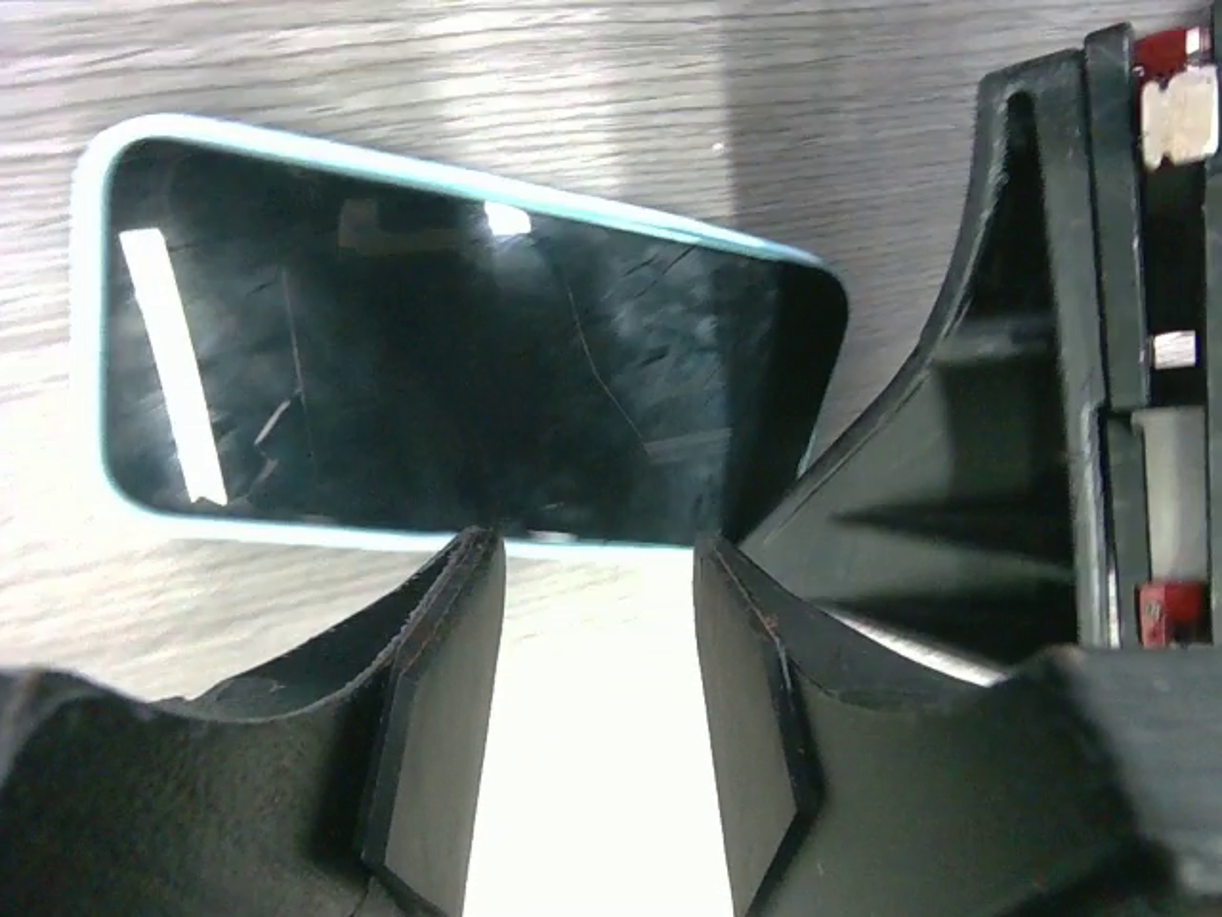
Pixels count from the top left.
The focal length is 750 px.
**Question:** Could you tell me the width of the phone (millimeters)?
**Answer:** 81 mm

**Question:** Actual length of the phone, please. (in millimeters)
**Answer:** 161 mm

